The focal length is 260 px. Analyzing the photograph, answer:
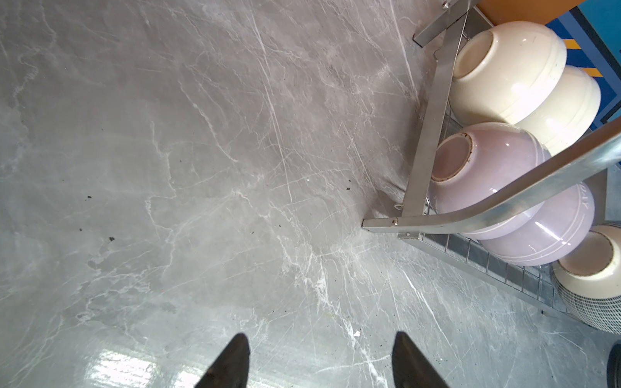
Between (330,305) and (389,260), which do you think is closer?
(330,305)

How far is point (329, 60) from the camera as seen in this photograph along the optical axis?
0.308 meters

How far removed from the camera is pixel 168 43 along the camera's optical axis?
0.246m

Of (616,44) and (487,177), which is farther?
(616,44)

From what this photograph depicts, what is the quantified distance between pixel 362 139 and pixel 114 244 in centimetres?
26.0

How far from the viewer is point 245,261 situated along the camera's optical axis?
0.250m

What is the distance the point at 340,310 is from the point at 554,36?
33.3 cm

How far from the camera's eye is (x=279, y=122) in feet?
0.910

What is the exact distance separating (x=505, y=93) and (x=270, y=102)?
23.7 cm

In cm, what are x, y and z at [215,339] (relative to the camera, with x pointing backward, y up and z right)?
(-23.3, -12.1, -8.4)

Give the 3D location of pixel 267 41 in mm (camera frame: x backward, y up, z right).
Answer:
(-282, 152, -45)

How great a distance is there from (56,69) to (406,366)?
11.80 inches

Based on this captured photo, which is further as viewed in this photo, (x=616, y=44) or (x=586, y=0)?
(x=616, y=44)

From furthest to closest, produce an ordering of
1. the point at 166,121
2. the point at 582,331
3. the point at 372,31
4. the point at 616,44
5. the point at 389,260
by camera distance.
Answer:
the point at 582,331
the point at 616,44
the point at 372,31
the point at 389,260
the point at 166,121

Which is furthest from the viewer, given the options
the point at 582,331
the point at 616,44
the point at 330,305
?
the point at 582,331

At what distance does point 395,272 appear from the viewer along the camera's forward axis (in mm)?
311

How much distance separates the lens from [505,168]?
0.692 feet

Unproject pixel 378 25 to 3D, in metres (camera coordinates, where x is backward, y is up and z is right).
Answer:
(-0.342, 0.206, 0.090)

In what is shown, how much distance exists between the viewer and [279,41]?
11.31 inches

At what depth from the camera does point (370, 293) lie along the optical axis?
0.295 metres

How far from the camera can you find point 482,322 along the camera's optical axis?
35.7 centimetres

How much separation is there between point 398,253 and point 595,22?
49.4 cm

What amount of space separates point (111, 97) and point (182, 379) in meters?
0.228
